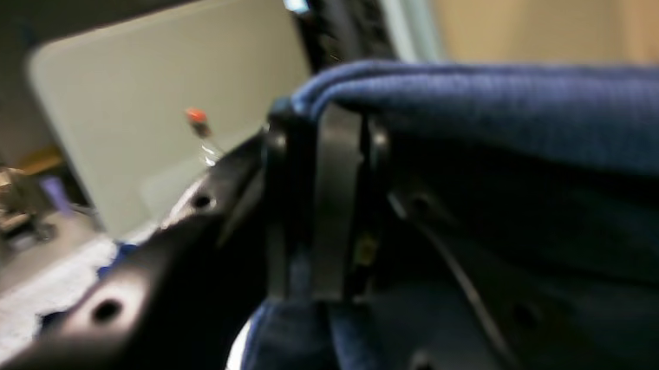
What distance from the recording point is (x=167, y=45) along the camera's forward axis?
2.269 feet

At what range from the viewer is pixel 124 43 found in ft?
2.134

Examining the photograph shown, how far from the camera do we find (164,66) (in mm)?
688

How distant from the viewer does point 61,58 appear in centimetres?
60.0

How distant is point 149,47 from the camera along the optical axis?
672 millimetres

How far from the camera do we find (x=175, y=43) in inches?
27.46

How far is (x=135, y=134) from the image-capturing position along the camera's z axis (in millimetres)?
664

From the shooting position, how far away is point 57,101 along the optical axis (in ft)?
1.964
